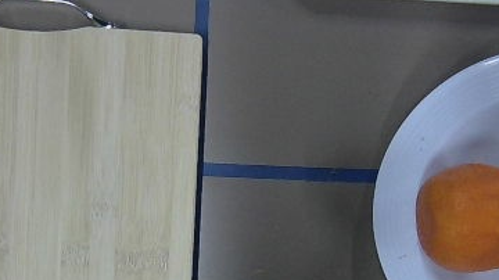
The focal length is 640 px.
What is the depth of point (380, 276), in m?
0.483
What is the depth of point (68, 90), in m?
0.447
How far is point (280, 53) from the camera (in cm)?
46.4
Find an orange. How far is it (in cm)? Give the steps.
Location: (476, 214)
Edge pixels: (475, 164), (475, 270)
Size in pixels = 270 − 164 = 106 px
Physical size ≈ 7.4 cm
Distance from the camera = focal length × physical size ÷ size in pixels = 640 × 7.4 ÷ 106 = 44.7 cm
